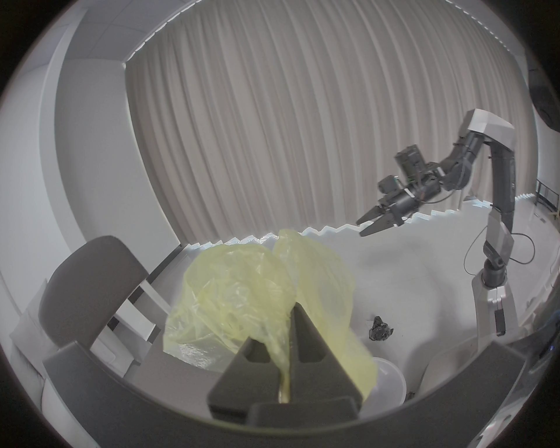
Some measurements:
Input: What distance is the point at (215, 204) from the camera at?
(1) 971 millimeters
(2) 392 millimeters
(3) 617 millimeters
(4) 1529 millimeters
Output: (4) 1529 millimeters
Input: Check if the point at (265, 124) is closer to camera than the point at (263, 212).
(1) Yes
(2) No
Output: (1) Yes
Input: Could you estimate how far the point at (388, 278) is from the camera?
(1) 804 millimeters
(2) 1970 millimeters
(3) 3083 millimeters
(4) 1259 millimeters
Output: (1) 804 millimeters
Input: Report the depth value at the point at (307, 124).
(1) 168 millimeters
(2) 564 millimeters
(3) 1033 millimeters
(4) 308 millimeters
Output: (3) 1033 millimeters
Input: I'd like to know the distance between the point at (263, 212) and the point at (388, 278).
(1) 595 millimeters
(2) 2412 millimeters
(3) 1198 millimeters
Output: (3) 1198 millimeters
Input: Identify whichever of the point at (257, 204) and the point at (372, 173) lies farther from the camera.
(1) the point at (372, 173)
(2) the point at (257, 204)
Output: (2) the point at (257, 204)
